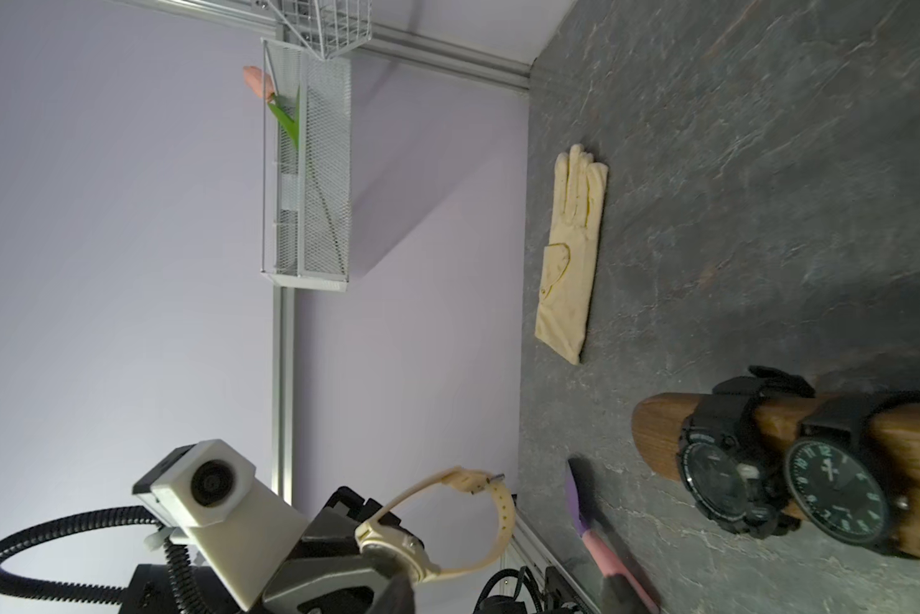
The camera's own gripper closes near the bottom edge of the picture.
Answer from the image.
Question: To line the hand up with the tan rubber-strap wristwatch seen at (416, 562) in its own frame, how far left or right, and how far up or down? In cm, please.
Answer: left by 4.2 centimeters, down by 7.4 centimeters

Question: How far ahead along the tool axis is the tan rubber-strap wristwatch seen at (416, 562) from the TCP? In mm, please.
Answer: 71 millimeters

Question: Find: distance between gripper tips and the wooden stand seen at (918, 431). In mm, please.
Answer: 149 millimeters

